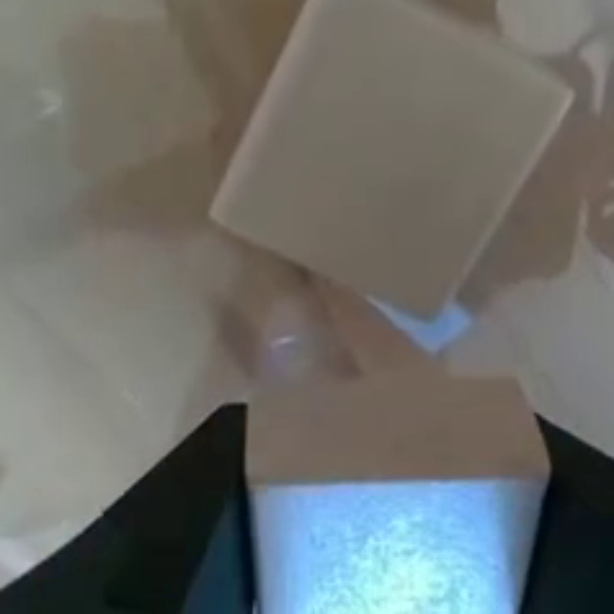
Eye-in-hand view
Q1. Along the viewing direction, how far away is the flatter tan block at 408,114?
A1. 10.4 cm

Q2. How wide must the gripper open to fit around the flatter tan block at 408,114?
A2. 3.4 cm

